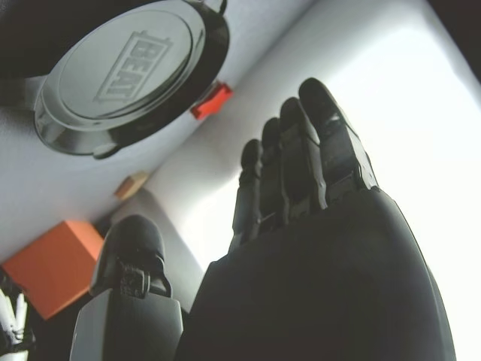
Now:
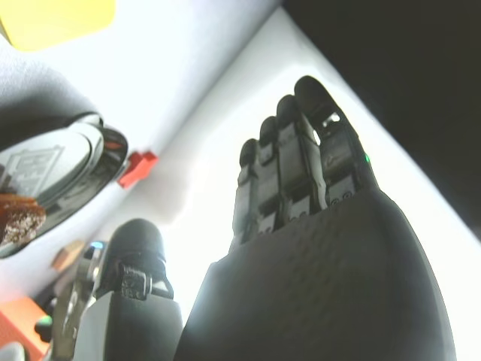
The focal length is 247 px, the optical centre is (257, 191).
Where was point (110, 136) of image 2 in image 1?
[215, 40]
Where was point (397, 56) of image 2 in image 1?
out of view
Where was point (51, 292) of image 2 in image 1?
[108, 223]
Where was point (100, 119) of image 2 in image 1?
[225, 5]
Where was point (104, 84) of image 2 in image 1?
out of view
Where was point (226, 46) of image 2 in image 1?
out of view
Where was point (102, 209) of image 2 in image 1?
[169, 143]
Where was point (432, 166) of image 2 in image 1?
out of view
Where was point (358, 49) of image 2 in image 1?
out of view
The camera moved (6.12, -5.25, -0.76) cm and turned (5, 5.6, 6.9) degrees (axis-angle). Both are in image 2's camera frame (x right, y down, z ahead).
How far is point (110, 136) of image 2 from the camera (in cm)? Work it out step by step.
Match in image 1: (215, 40)
Lens distortion: small
With the camera's turn undone = (215, 40) rotated by (-5, -5.6, -6.9) degrees = (176, 72)
Parallax in x = 176 - 110 = 66 px
Pixels from centre = 176 - 257 = -81 px
Depth = (focal length × move right - pixels from centre × move ahead) / parallax = (247 × 6.12 - (-81) × (-0.76)) / 66 = (1511.64 - 61.56) / 66 = 1450.08 / 66 = 22.0 cm
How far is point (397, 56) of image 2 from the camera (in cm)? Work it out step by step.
Match in image 1: out of view, so can't triangulate
Estimated depth ≈ 38.4 cm
